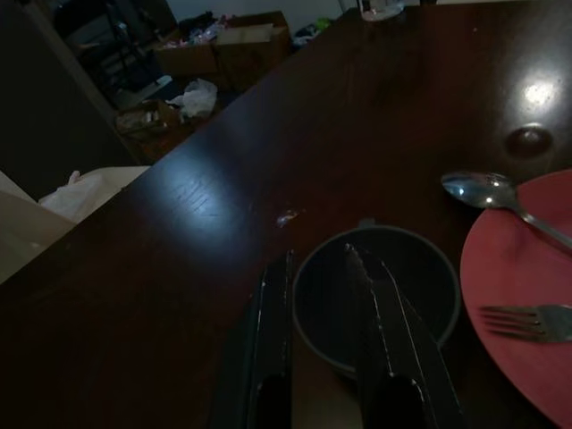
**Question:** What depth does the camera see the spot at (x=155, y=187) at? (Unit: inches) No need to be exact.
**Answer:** 20 in.

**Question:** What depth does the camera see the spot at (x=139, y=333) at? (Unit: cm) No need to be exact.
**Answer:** 33 cm from the camera.

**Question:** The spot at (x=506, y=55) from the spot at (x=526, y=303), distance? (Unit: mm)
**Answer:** About 382 mm, straight-line.

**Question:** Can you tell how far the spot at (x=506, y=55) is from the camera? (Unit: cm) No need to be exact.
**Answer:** Estimated at 48 cm.

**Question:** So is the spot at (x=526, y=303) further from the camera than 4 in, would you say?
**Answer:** yes

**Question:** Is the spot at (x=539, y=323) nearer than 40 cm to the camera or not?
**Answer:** yes

